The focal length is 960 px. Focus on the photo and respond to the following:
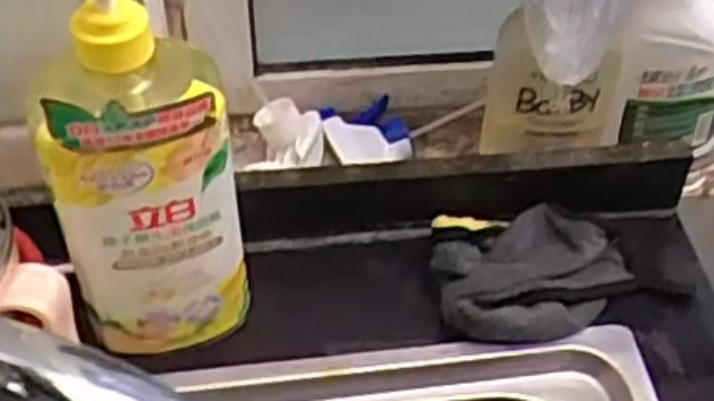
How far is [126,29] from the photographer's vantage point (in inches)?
17.56

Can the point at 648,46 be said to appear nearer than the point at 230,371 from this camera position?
No

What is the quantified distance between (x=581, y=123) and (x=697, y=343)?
169 millimetres

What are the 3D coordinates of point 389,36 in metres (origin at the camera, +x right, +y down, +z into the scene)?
(0.031, -0.154, 0.901)

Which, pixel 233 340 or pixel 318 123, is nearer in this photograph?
pixel 233 340

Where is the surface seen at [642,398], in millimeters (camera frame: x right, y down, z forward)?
(176, 123, 582)

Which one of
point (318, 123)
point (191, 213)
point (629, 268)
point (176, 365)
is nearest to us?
point (191, 213)

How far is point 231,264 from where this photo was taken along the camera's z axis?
0.564 meters

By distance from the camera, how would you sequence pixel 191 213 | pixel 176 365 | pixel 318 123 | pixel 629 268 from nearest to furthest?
pixel 191 213
pixel 176 365
pixel 629 268
pixel 318 123

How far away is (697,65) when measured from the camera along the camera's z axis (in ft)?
2.150

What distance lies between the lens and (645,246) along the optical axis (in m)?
0.652

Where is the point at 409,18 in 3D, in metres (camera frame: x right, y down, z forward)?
(0.049, -0.168, 0.883)

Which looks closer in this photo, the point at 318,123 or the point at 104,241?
the point at 104,241

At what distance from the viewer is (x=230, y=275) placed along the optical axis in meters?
0.570

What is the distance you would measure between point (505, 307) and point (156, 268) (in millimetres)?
213

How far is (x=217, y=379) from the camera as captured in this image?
57.7cm

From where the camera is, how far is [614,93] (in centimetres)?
65.5

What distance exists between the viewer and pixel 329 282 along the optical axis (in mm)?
635

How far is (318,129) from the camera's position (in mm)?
714

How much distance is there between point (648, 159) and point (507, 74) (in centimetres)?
11.6

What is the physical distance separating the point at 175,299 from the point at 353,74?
0.812 feet

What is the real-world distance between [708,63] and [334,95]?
279mm

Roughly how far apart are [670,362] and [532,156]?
0.552ft
